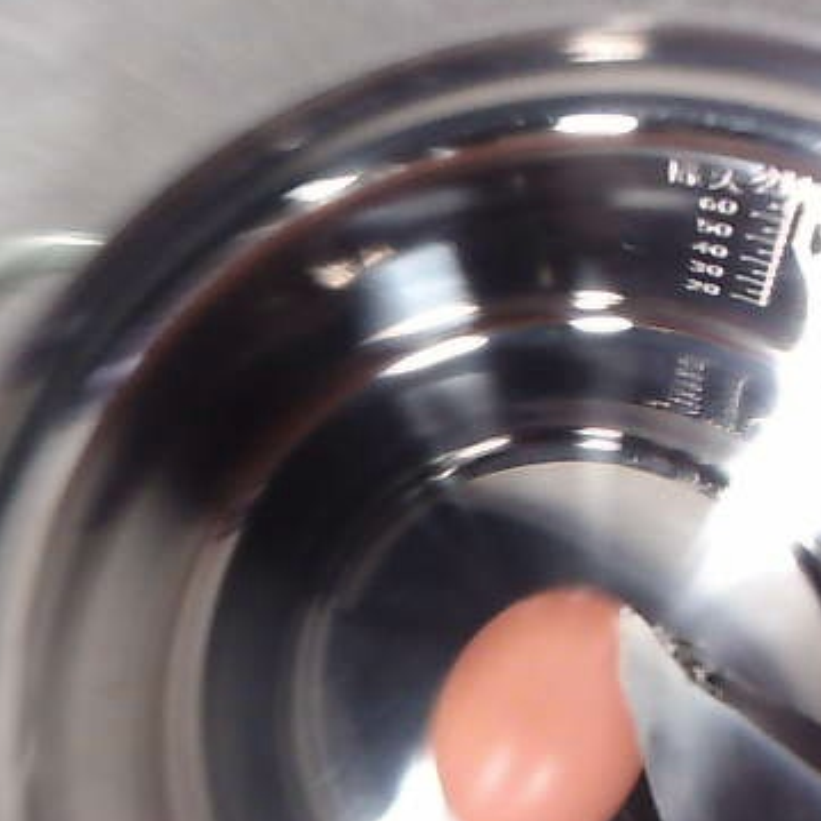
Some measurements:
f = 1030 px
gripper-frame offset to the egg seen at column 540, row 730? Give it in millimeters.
45 mm to the right; 50 mm down; 53 mm forward
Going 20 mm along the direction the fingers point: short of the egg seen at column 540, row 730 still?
yes
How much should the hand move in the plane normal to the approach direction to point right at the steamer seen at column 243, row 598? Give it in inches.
0.6 in to the left; 1.9 in down
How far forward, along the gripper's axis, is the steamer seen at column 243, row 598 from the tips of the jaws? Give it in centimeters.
10.5 cm
